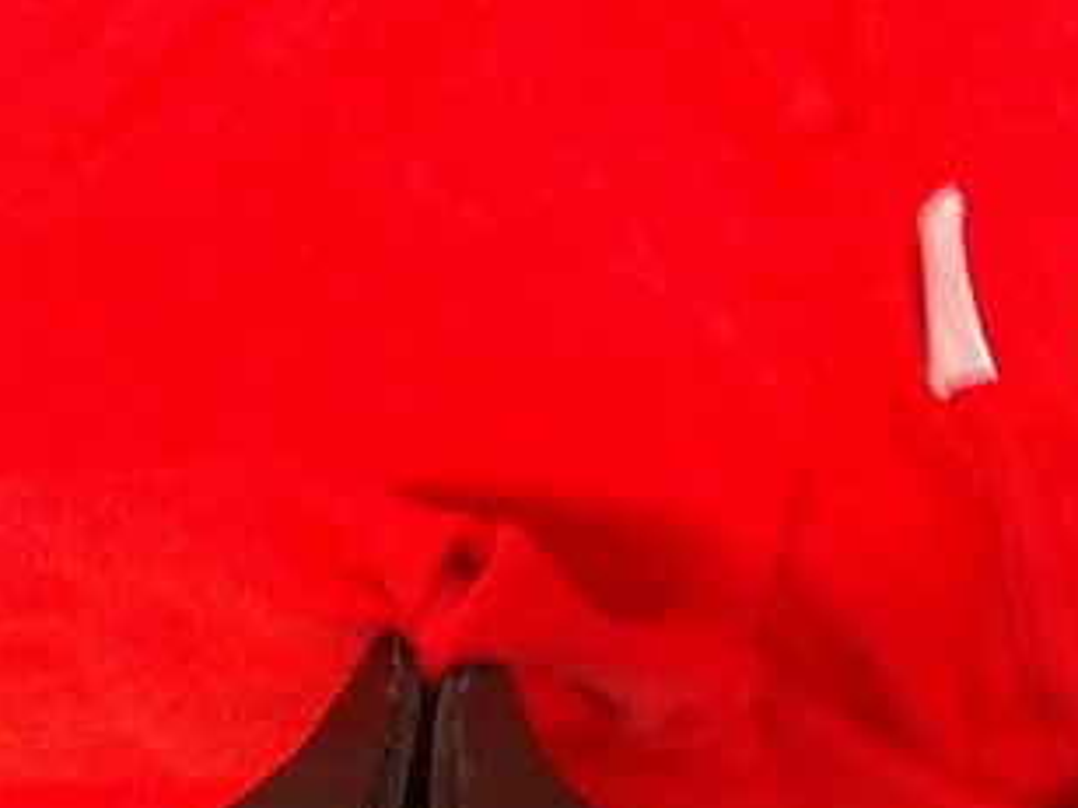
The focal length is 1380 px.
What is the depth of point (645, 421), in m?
0.209
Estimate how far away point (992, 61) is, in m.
0.199
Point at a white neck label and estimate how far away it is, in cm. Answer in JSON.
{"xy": [953, 295], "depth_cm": 19.9}
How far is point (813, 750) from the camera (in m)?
0.210
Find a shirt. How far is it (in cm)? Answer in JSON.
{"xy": [78, 183], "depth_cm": 21.4}
